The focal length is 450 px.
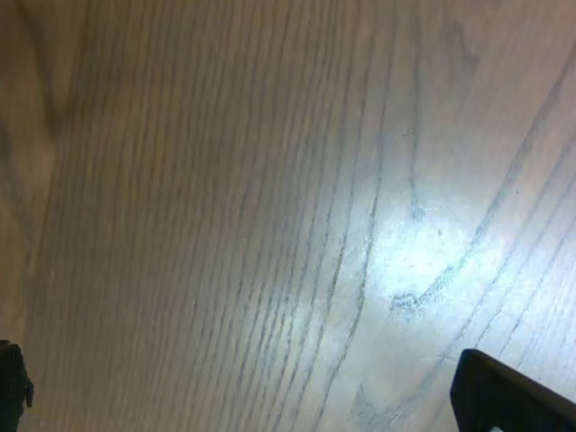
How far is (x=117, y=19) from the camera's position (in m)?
0.178

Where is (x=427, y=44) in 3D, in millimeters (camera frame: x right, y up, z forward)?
(64, 79, 215)

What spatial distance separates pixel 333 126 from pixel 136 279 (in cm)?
11.8

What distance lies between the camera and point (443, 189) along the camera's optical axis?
0.776 ft

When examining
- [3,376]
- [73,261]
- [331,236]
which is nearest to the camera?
[3,376]

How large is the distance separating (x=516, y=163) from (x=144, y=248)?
193 millimetres

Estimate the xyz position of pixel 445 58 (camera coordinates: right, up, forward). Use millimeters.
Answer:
(73, 74, 219)

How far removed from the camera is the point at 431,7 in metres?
0.212

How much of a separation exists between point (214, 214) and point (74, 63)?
89mm

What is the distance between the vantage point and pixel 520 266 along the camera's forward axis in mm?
261

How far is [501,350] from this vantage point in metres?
0.273

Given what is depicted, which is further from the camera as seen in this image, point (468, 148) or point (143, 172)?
point (468, 148)

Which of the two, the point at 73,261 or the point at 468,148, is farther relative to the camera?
the point at 468,148

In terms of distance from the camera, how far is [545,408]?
73 mm

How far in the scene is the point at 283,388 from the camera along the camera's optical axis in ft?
0.795

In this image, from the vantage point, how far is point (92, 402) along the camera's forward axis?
0.710 ft

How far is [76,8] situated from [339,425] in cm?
25.0

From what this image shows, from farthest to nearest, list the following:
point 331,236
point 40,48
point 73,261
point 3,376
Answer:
1. point 331,236
2. point 73,261
3. point 40,48
4. point 3,376

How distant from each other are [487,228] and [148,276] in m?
0.178

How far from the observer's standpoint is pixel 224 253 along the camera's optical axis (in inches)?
8.46

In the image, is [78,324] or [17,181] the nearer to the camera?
[17,181]

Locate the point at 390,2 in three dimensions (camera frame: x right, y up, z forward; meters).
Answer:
(0.045, 0.096, 0.206)

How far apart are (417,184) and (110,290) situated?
0.160 metres
